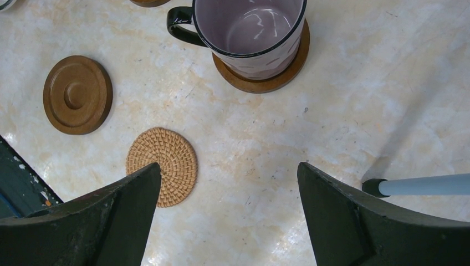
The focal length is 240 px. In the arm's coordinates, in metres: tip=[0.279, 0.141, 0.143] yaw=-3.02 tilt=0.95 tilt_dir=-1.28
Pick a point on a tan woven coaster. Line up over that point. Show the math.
Tan woven coaster: at (161, 146)
Where the gripper would land: (256, 159)
Offset right in the picture: about -0.119 m
Offset up in the picture: about 0.015 m
Picture right, in the arm's axes = (cos(yaw), sin(yaw)) = (cos(-3.02), sin(-3.02)) = (-0.993, -0.121)
Picture up, in the arm's axes = (-sin(yaw), cos(yaw)) = (0.121, -0.993)
Move = offset right * picture right + offset up * picture up = -0.119 * (-0.993, -0.121) + 0.015 * (0.121, -0.993) = (0.120, 0.000) m
Target = tip + move = (0.279, 0.141) + (0.120, 0.000) = (0.399, 0.141) m
Length of the move = sqrt(0.120^2 + 0.000^2) = 0.120 m
Lined up before moving (within 0.02 m)? 0.120 >= 0.02, so no
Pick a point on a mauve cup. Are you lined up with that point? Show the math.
Mauve cup: at (249, 30)
Where the gripper would land: (256, 159)
Offset right in the picture: about -0.006 m
Offset up in the picture: about 0.144 m
Picture right, in the arm's axes = (cos(yaw), sin(yaw)) = (cos(-3.02), sin(-3.02)) = (-0.993, -0.121)
Picture up, in the arm's axes = (-sin(yaw), cos(yaw)) = (0.121, -0.993)
Move = offset right * picture right + offset up * picture up = -0.006 * (-0.993, -0.121) + 0.144 * (0.121, -0.993) = (0.023, -0.142) m
Target = tip + move = (0.279, 0.141) + (0.023, -0.142) = (0.302, -0.001) m
Length of the move = sqrt(0.023^2 + (-0.142)^2) = 0.144 m
Lined up (within 0.02 m)? 0.144 >= 0.02, so no
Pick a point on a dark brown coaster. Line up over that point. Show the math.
Dark brown coaster: at (77, 96)
Where the gripper would land: (256, 159)
Offset right in the picture: about -0.250 m
Offset up in the picture: about 0.083 m
Picture right, in the arm's axes = (cos(yaw), sin(yaw)) = (cos(-3.02), sin(-3.02)) = (-0.993, -0.121)
Picture up, in the arm's axes = (-sin(yaw), cos(yaw)) = (0.121, -0.993)
Move = offset right * picture right + offset up * picture up = -0.250 * (-0.993, -0.121) + 0.083 * (0.121, -0.993) = (0.258, -0.052) m
Target = tip + move = (0.279, 0.141) + (0.258, -0.052) = (0.537, 0.089) m
Length of the move = sqrt(0.258^2 + (-0.052)^2) = 0.263 m
Lined up before moving (within 0.02 m)? 0.263 >= 0.02, so no
